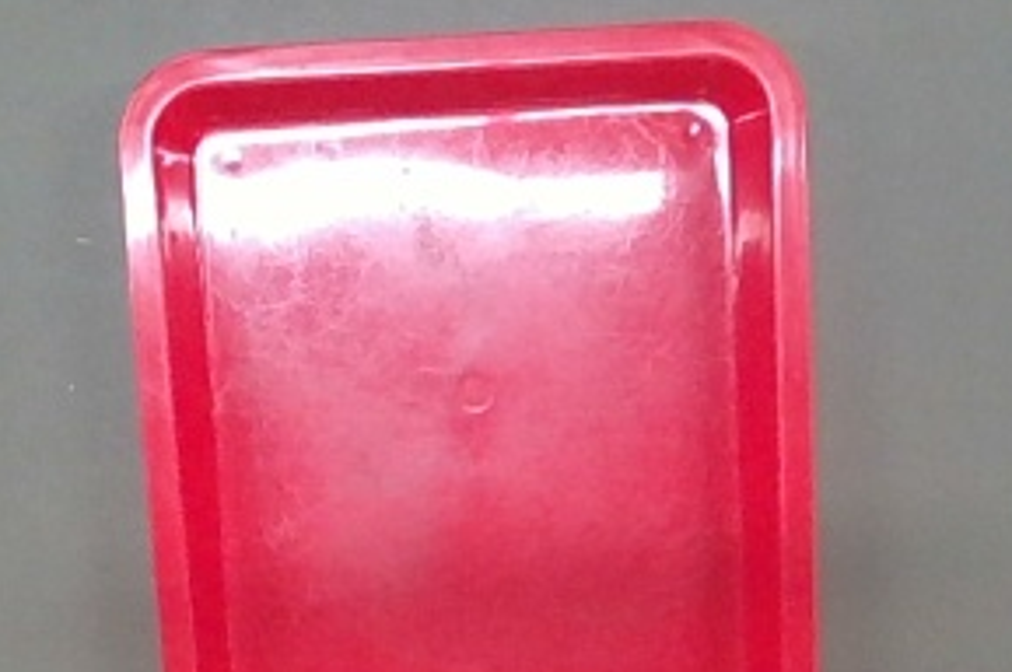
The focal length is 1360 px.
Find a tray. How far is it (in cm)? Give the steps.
Location: (467, 292)
Endpoints: (150, 471), (811, 432)
Apparent span = √((811 − 150)² + (471 − 432)²) = 662 px
Actual span ≈ 26.3 cm
Depth = focal length × actual span / apparent span = 1360 × 26.3 / 662 = 54.0 cm
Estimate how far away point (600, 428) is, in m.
0.564
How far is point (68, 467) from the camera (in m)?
0.566
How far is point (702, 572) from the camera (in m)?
0.572
